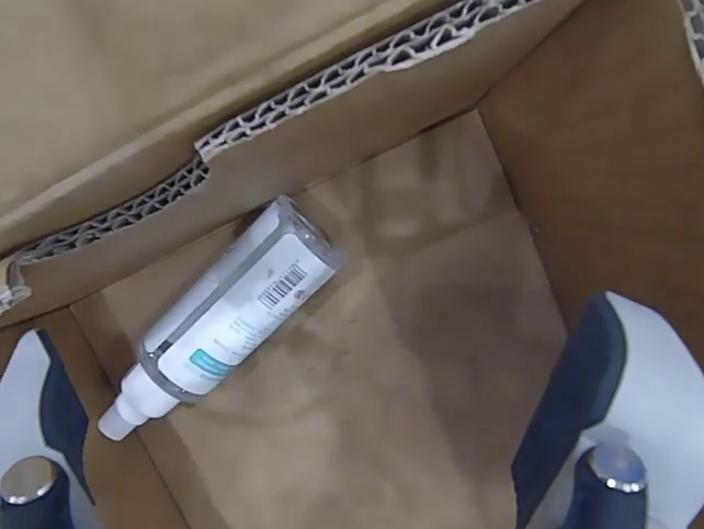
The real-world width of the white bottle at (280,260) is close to 3.5 centimetres.
